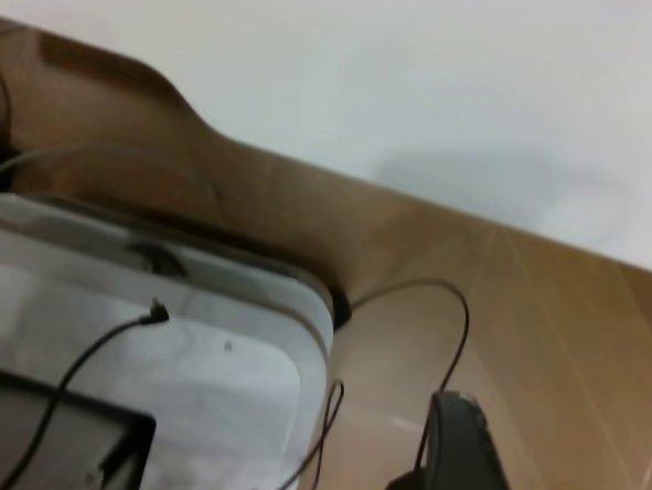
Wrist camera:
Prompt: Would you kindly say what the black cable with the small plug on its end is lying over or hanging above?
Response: The pale, rounded-corner object

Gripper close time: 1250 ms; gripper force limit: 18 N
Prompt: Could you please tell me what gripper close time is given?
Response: 1250 ms

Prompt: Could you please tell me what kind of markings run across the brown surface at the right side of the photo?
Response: Thin, faint straight lines

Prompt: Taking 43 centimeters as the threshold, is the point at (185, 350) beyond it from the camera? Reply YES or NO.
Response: YES

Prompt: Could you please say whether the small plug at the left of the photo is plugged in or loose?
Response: Loose, not plugged in

